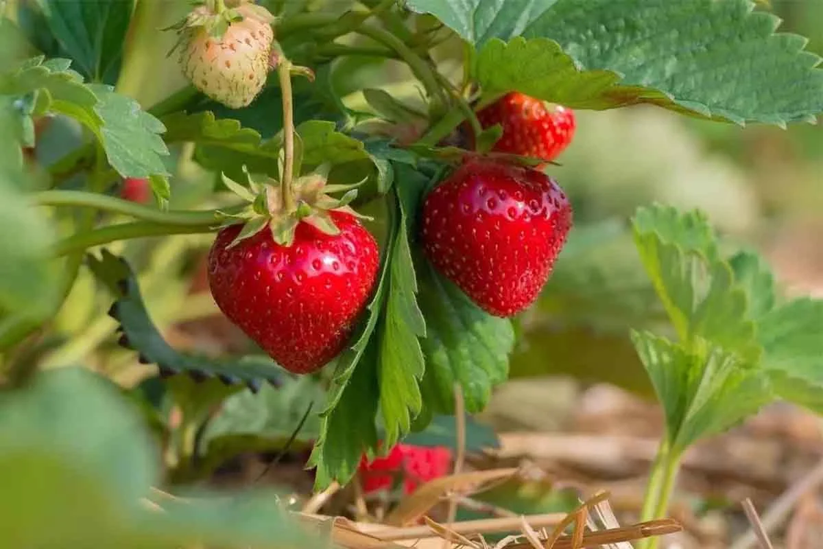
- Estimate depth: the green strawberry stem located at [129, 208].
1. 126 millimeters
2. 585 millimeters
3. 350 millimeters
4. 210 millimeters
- 3. 350 millimeters
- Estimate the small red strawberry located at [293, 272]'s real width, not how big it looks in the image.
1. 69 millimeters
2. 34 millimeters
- 2. 34 millimeters
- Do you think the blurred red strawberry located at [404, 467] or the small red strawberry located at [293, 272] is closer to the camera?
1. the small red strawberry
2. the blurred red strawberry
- 1. the small red strawberry
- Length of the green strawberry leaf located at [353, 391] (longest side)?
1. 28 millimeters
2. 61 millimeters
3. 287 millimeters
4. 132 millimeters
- 2. 61 millimeters
